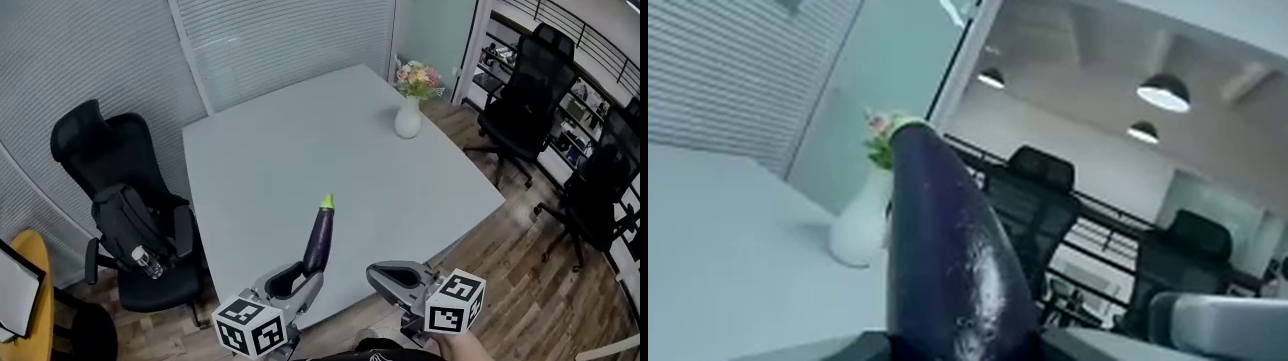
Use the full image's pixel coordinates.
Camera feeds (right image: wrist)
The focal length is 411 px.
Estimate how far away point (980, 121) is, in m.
5.156
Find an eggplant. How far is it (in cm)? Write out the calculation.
Pixel: (960, 307)
Opposite edges: (887, 292), (1029, 292)
Size in pixels = 1029 - 887 = 142 px
Real size ≈ 3.8 cm
Depth = focal length × real size / size in pixels = 411 × 3.8 / 142 = 11.0 cm
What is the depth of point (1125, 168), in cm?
484.9
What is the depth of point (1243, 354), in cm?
13.8
